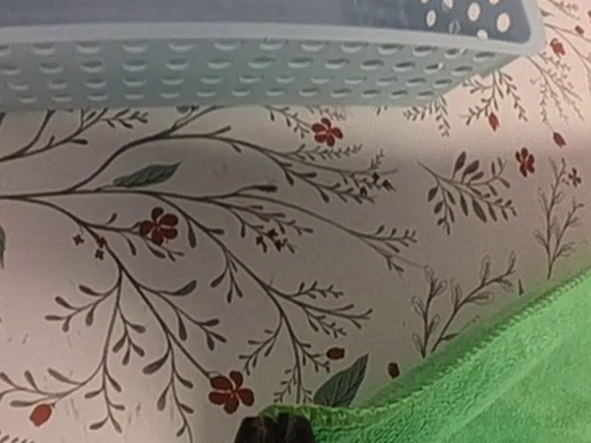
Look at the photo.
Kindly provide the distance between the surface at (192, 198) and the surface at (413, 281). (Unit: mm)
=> 111 millimetres.
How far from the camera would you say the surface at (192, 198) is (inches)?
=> 8.2 inches.
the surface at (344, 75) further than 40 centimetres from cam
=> No.
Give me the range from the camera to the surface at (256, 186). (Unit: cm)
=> 21.9 centimetres.
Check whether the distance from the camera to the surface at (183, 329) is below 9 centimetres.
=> No.
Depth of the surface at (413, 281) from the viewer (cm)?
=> 23.5 centimetres.
